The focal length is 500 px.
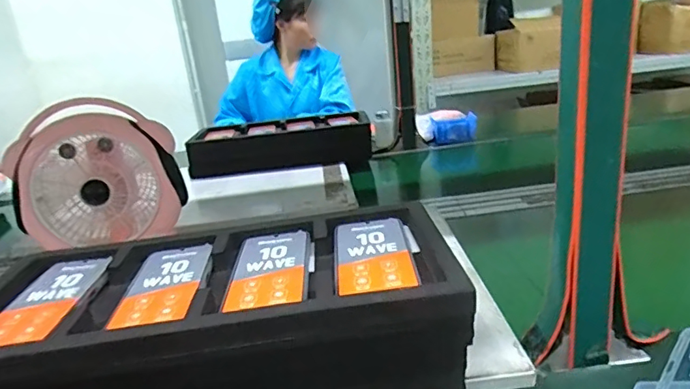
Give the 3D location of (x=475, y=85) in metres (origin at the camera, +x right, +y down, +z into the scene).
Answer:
(0.586, -0.487, 2.260)

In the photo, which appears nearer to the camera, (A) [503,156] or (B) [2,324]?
(B) [2,324]

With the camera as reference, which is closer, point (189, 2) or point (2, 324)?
point (2, 324)

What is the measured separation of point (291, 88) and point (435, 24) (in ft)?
3.178

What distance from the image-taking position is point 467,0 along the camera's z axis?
238.7 centimetres

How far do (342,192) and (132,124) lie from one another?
462mm

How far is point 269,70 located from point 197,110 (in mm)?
837

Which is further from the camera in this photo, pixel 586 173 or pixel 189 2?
pixel 189 2

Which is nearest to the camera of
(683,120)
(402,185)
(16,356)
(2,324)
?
(16,356)

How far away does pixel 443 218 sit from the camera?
899 mm

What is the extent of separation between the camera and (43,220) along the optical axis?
838 millimetres

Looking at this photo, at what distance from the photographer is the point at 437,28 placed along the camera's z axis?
7.915ft

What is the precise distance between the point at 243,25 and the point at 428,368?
2.455m

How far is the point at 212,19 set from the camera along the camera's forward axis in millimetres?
2529

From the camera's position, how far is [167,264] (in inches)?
22.14

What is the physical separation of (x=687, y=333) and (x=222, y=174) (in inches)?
42.47

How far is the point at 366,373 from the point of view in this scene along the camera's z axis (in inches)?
18.37

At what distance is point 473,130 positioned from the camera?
142.7 cm

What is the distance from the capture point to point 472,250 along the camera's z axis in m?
0.783

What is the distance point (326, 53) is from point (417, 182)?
25.44 inches

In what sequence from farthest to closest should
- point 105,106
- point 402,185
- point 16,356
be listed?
point 402,185
point 105,106
point 16,356

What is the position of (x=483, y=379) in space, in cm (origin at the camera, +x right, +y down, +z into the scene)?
(13.9, 18.5, 50.4)

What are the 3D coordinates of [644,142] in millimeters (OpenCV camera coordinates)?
(1451, -252, 2445)
